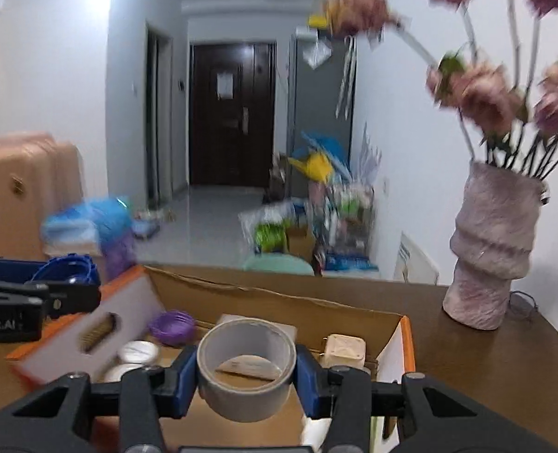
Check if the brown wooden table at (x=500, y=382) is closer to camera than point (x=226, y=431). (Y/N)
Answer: N.
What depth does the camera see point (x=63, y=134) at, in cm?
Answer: It's about 238.2 cm away.
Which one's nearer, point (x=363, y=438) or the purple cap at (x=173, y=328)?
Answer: Point (x=363, y=438), it seems.
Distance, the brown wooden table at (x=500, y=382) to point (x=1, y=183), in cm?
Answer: Roughly 76.1 cm in a straight line.
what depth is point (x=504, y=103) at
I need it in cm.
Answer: The depth is 24.5 cm.
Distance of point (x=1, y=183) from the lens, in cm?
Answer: 41.0 cm or so.
